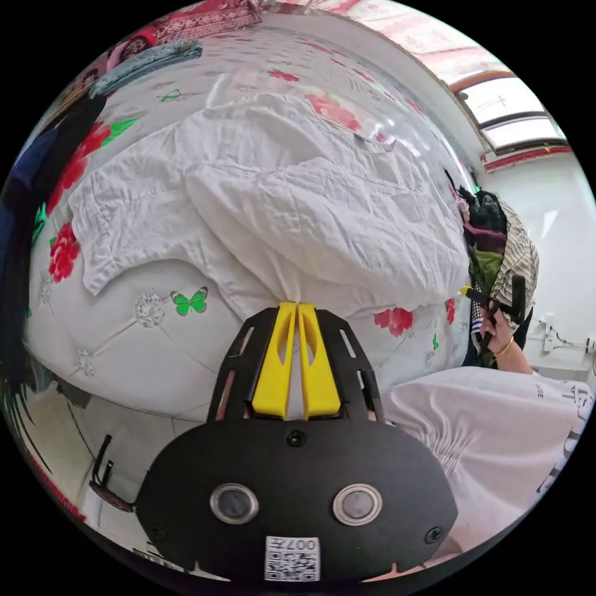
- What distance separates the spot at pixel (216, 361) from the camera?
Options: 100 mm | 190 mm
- 190 mm
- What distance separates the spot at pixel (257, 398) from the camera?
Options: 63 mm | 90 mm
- 63 mm
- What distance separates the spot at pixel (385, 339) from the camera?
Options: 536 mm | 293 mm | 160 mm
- 293 mm
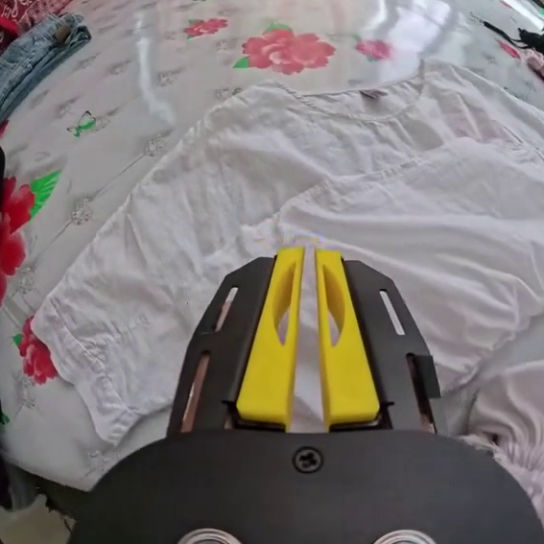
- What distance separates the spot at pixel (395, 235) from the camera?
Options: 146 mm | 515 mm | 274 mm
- 274 mm
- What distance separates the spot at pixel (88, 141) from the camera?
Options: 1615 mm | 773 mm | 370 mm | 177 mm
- 370 mm
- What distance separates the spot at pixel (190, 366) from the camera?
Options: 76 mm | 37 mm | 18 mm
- 76 mm
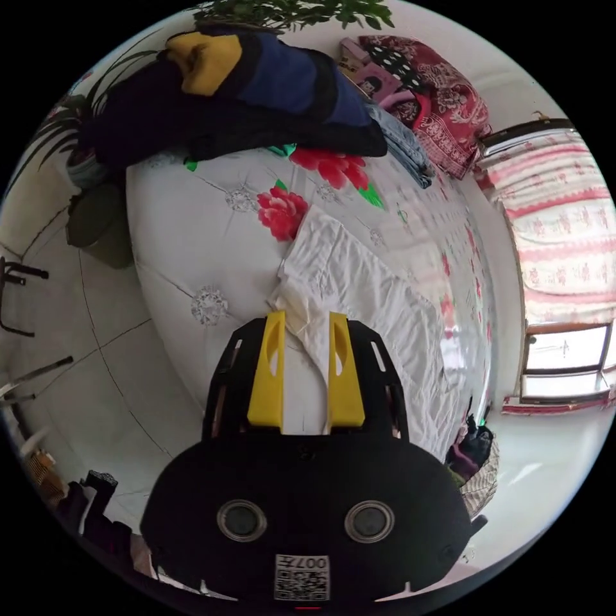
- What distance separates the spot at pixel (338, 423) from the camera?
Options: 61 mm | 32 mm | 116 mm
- 61 mm
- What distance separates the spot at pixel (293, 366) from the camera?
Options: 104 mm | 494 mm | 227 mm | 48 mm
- 227 mm
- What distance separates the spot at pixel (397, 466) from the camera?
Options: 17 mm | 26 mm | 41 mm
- 41 mm
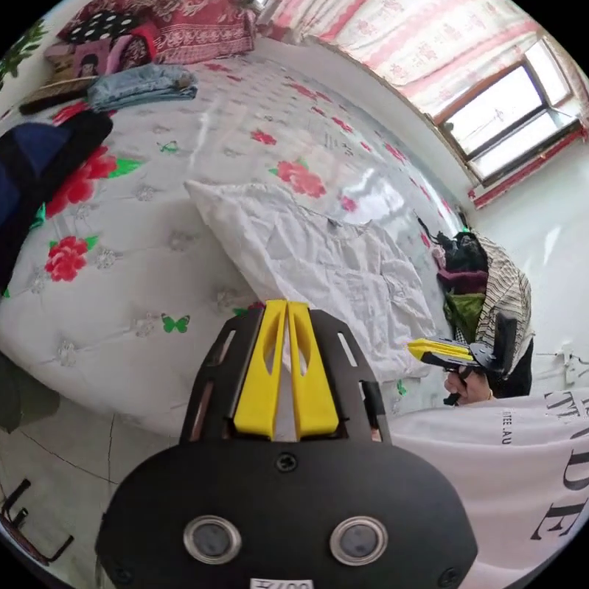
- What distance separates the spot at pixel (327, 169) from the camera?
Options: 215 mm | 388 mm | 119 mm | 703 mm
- 703 mm
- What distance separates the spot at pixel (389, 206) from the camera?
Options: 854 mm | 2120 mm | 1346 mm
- 854 mm
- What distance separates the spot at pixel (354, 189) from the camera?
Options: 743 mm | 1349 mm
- 743 mm
